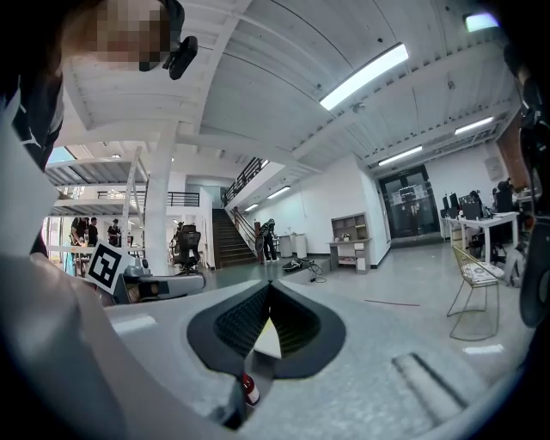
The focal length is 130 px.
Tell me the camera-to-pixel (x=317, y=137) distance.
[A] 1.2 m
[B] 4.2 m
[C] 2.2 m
[C]
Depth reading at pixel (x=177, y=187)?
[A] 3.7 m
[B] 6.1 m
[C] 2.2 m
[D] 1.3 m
[B]
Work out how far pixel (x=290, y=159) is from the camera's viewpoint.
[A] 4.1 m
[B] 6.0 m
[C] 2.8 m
[C]
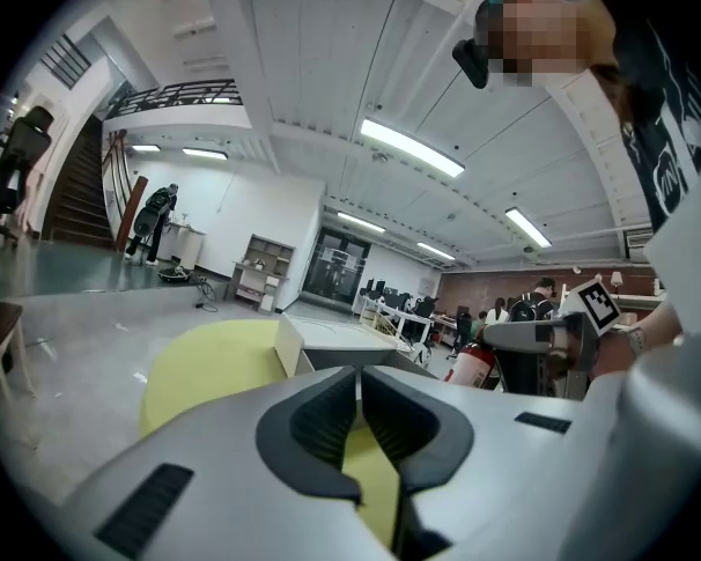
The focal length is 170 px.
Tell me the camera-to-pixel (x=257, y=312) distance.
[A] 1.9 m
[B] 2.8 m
[B]
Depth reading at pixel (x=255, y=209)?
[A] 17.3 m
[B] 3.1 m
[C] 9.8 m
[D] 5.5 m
[B]
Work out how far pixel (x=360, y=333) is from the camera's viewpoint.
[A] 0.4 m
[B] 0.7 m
[A]
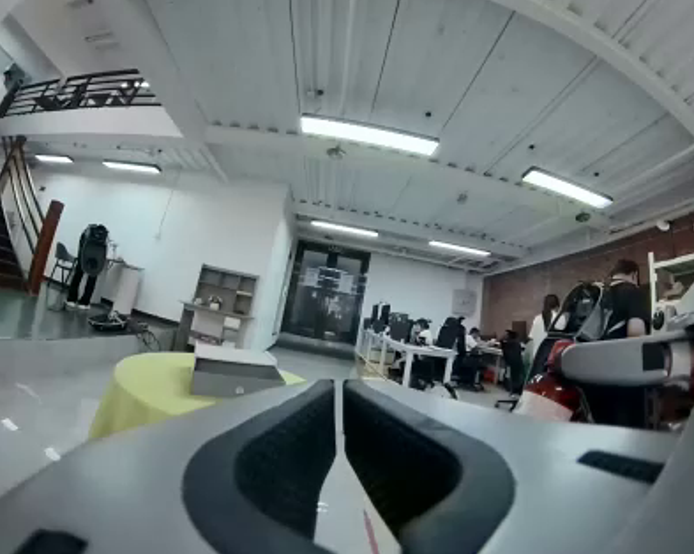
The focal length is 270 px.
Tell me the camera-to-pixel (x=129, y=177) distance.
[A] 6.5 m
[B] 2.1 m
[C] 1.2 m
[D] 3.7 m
[D]
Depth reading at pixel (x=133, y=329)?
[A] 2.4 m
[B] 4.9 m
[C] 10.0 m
[A]
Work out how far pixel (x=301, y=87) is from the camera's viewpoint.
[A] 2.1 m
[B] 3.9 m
[A]
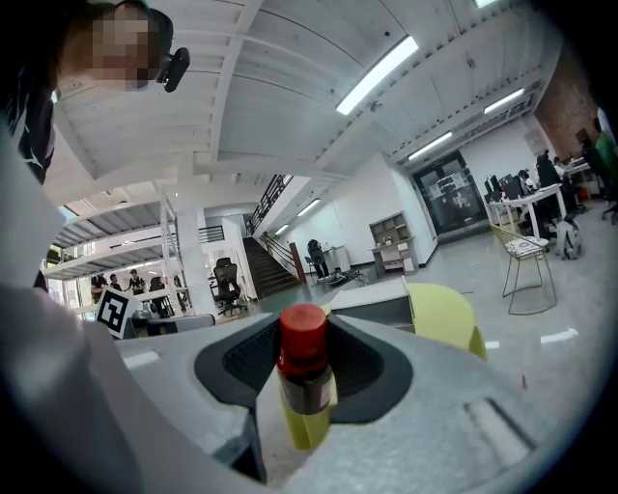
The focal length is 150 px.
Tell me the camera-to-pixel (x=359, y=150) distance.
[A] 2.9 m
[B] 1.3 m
[A]
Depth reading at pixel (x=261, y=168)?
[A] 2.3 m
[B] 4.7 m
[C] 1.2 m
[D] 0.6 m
[A]
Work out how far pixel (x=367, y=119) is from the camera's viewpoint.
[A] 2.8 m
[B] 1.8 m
[B]
